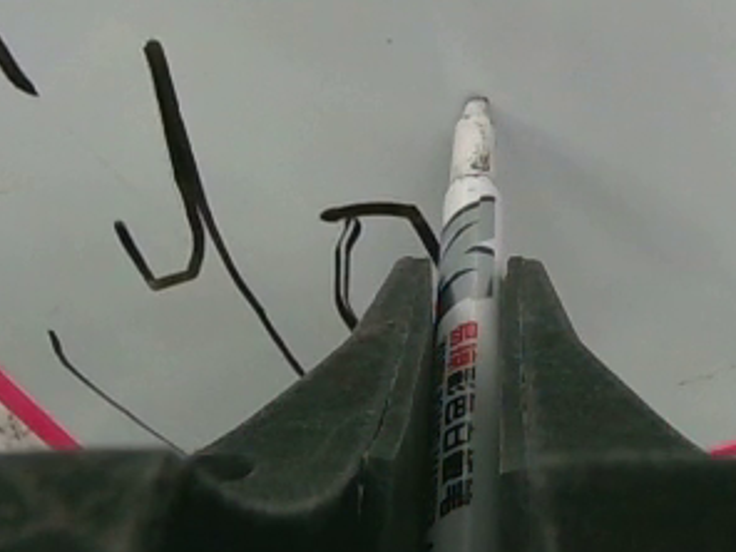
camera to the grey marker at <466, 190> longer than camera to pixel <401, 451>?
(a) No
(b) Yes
(b) Yes
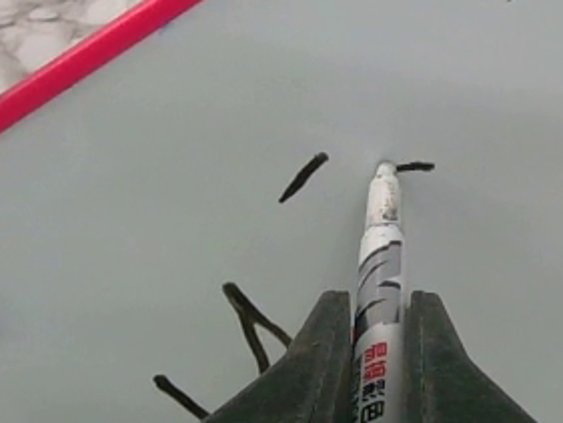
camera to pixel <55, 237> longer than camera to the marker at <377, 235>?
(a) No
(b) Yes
(b) Yes
